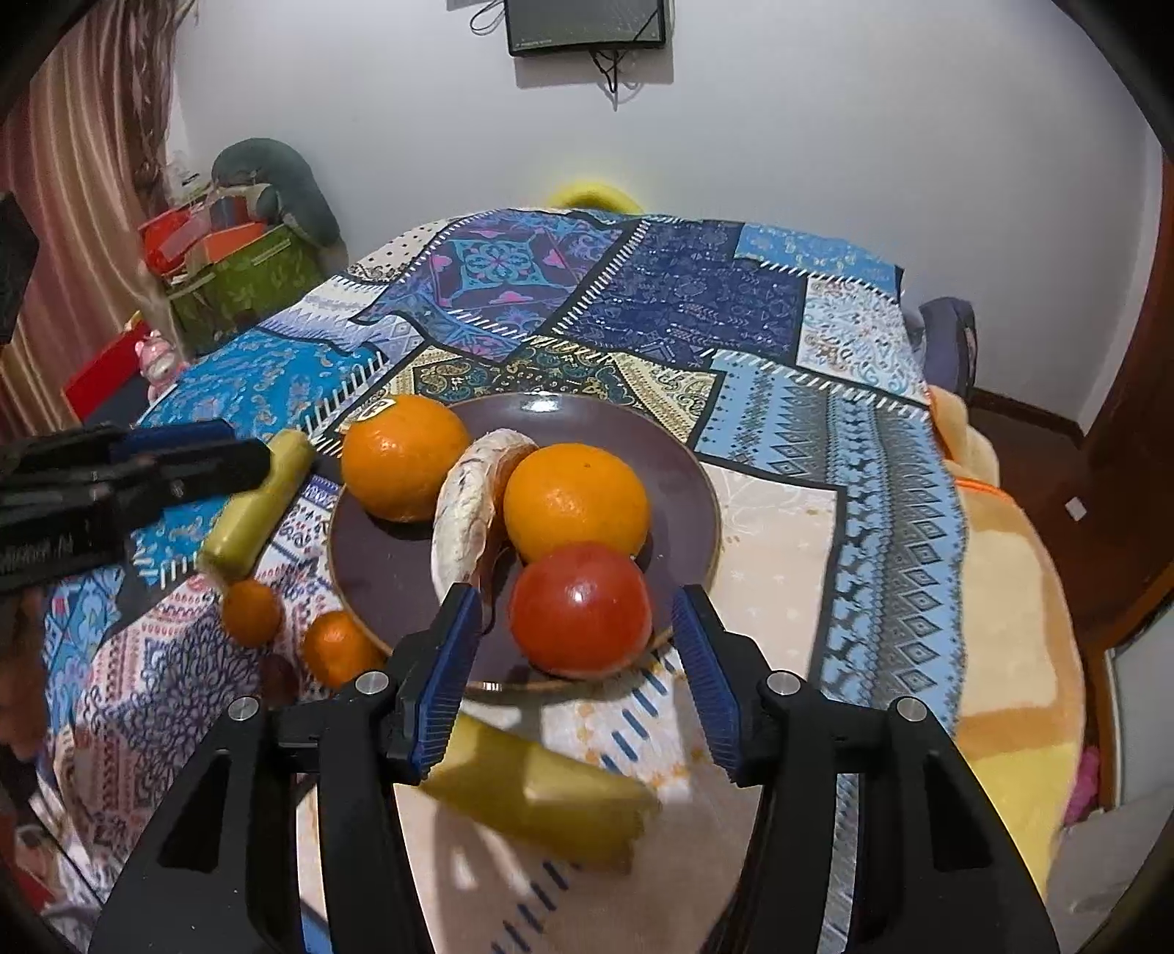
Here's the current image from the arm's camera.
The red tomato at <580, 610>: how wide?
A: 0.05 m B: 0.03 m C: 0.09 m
A: 0.05 m
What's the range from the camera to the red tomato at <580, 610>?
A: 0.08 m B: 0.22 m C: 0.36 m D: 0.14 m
D: 0.14 m
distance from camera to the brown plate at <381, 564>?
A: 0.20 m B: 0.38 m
A: 0.20 m
